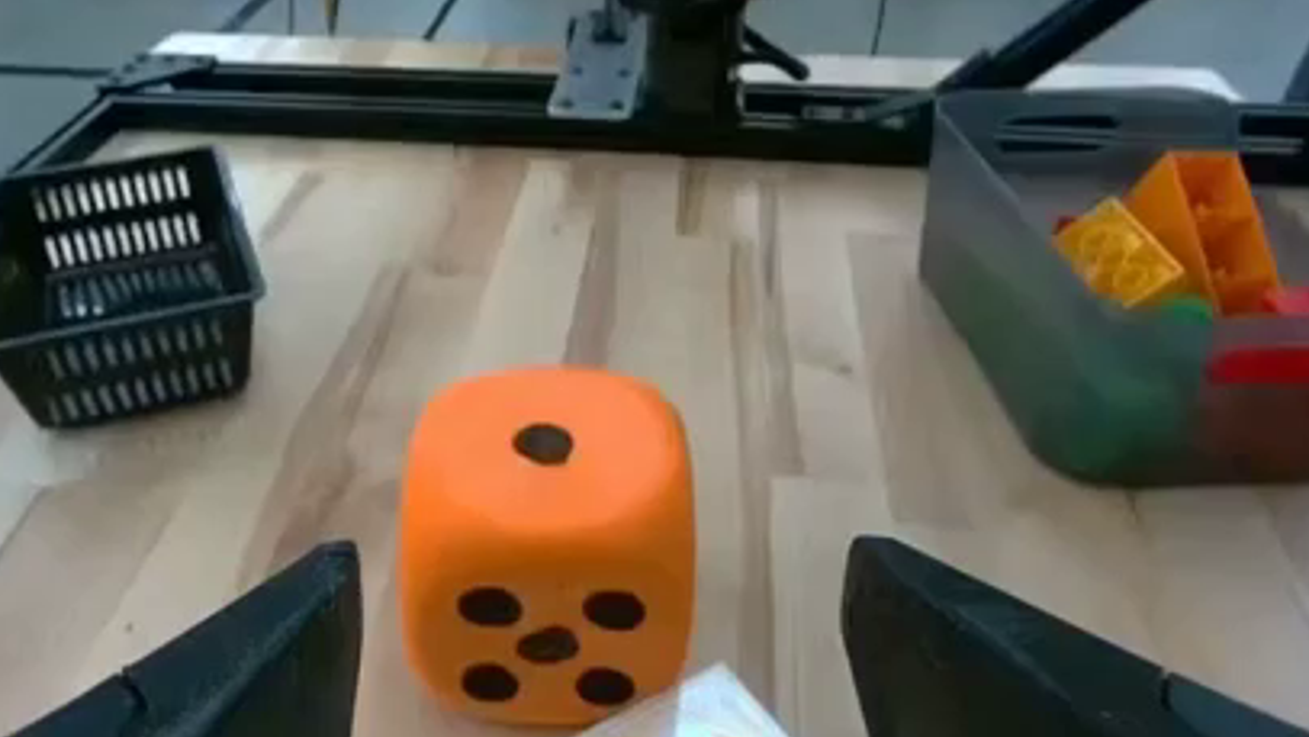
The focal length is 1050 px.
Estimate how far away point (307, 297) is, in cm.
50.7
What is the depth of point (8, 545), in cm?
37.8
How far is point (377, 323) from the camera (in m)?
0.488
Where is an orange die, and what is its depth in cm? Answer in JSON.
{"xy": [545, 513], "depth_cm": 27.0}
